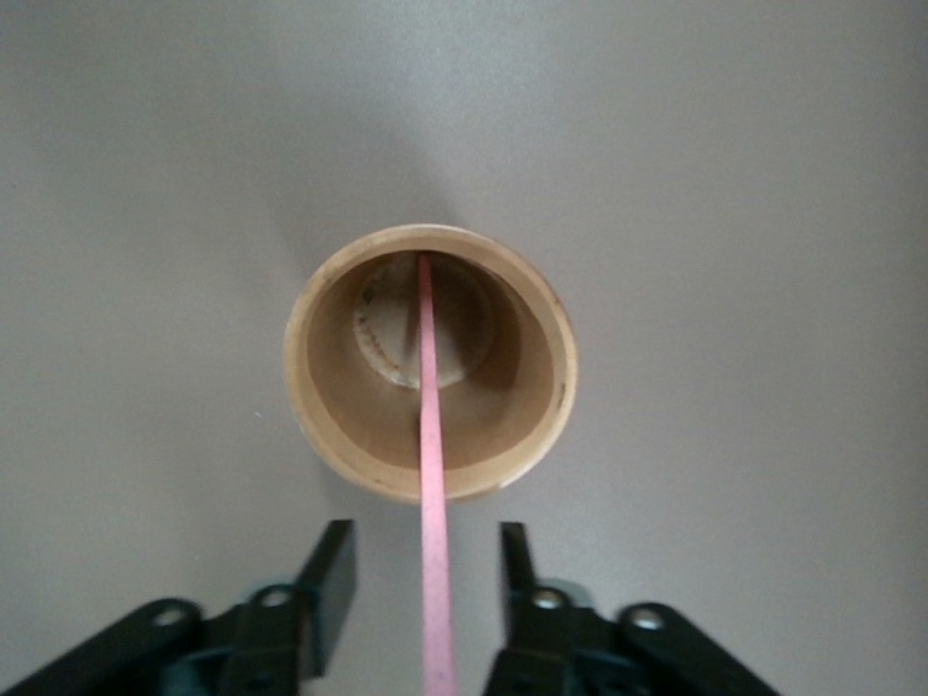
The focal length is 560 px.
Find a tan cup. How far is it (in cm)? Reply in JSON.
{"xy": [508, 348], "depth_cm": 23.6}
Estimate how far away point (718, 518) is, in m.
0.313
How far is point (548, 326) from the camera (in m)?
0.159
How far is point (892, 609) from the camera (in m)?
0.337
